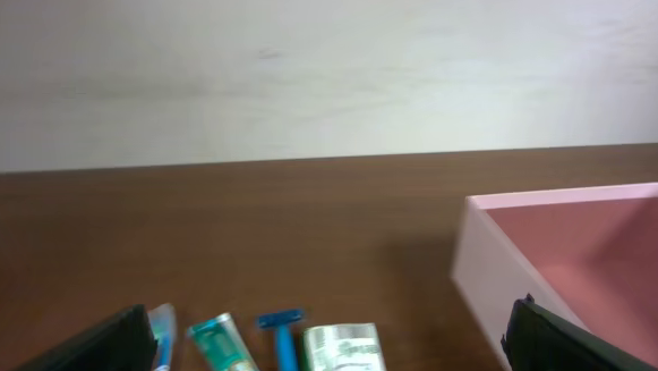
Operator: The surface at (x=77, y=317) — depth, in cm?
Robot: Approximately 32.8 cm
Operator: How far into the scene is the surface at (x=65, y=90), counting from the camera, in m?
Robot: Approximately 0.545 m
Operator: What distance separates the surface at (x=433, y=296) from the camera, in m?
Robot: Approximately 0.342 m
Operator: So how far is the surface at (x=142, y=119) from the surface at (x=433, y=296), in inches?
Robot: Approximately 19.6 in
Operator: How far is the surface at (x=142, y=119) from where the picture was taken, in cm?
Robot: Approximately 57.4 cm
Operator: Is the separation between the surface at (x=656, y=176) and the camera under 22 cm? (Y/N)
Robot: N
